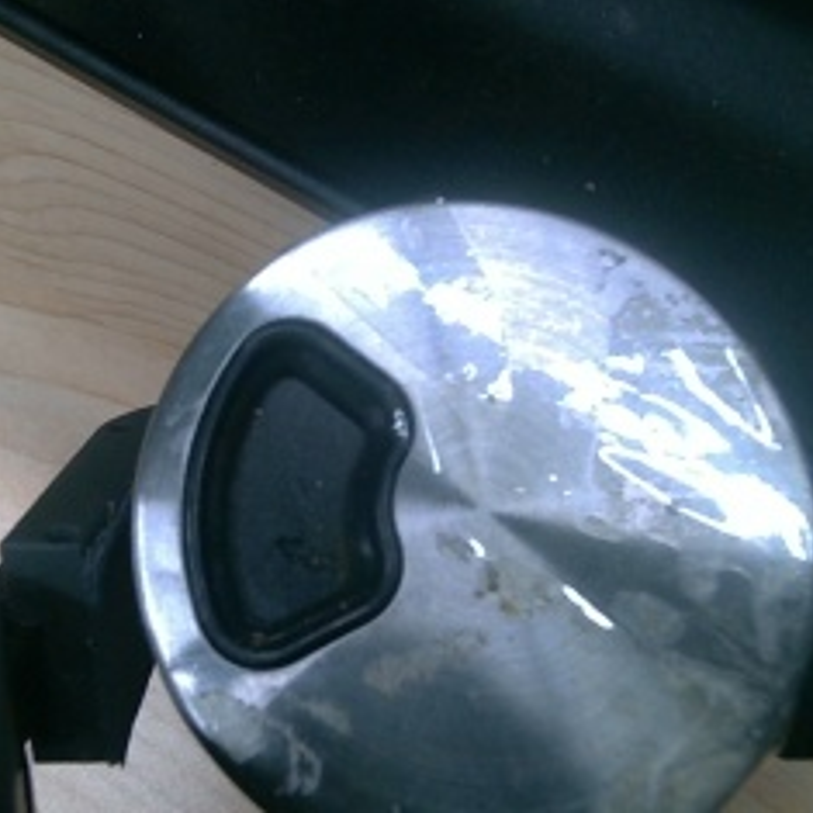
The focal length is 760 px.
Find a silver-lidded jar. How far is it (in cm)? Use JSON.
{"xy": [479, 537], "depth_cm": 7.0}
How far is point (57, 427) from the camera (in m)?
0.194
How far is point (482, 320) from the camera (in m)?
0.072
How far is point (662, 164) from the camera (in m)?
0.218
